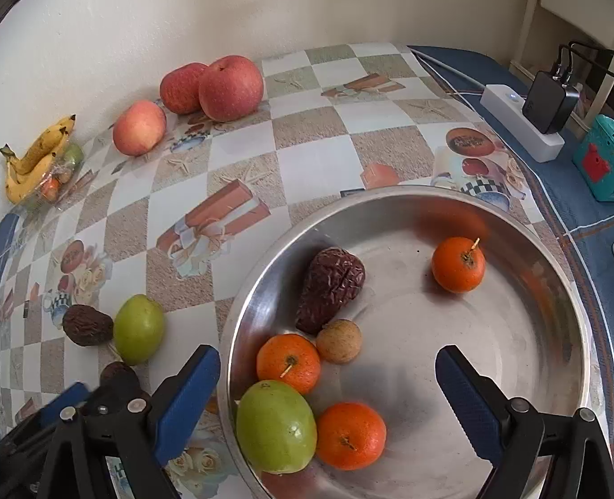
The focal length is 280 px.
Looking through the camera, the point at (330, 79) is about 30 cm away.
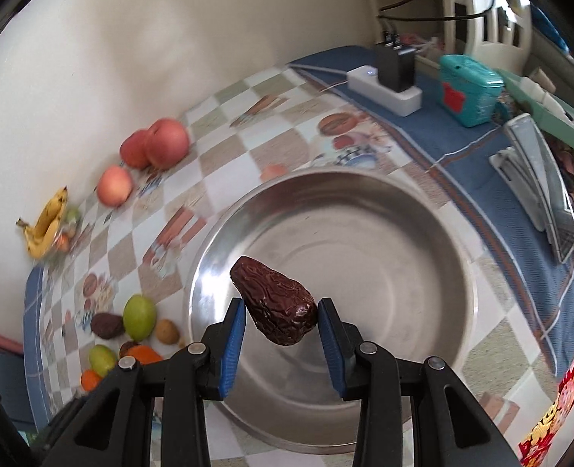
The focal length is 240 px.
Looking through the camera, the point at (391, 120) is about 26 cm away.
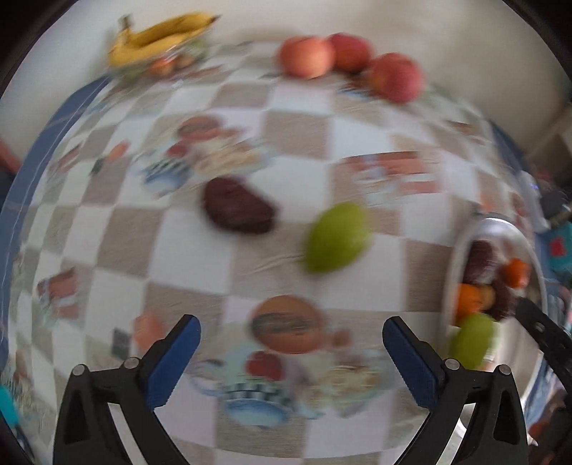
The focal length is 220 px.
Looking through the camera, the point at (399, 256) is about 16 cm away.
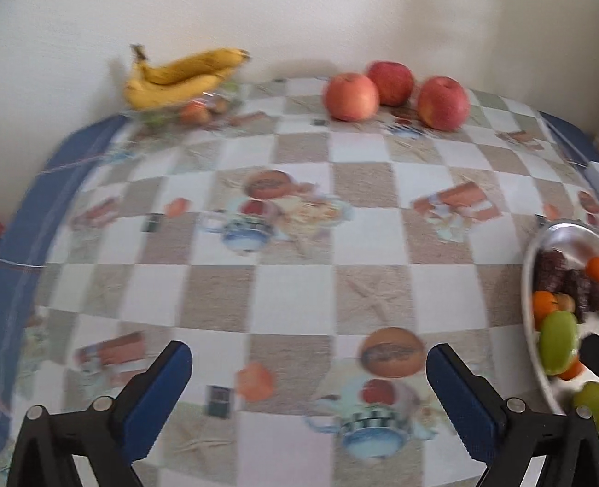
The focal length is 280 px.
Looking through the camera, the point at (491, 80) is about 38 cm away.
